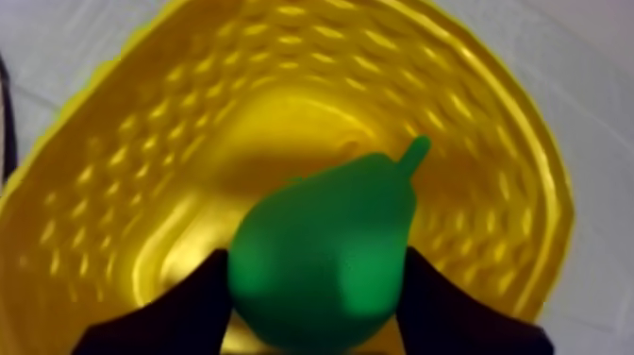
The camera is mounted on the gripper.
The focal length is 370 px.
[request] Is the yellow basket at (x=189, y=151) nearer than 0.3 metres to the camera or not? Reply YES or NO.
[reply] YES
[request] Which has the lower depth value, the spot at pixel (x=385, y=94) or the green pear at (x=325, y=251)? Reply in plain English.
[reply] The closer one is the green pear at (x=325, y=251).
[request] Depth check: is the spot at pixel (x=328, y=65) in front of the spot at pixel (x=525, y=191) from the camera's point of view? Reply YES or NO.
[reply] NO
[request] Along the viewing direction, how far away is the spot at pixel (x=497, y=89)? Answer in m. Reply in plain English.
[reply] It's 0.128 metres away.
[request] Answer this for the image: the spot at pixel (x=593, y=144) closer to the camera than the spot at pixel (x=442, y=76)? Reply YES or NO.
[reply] NO
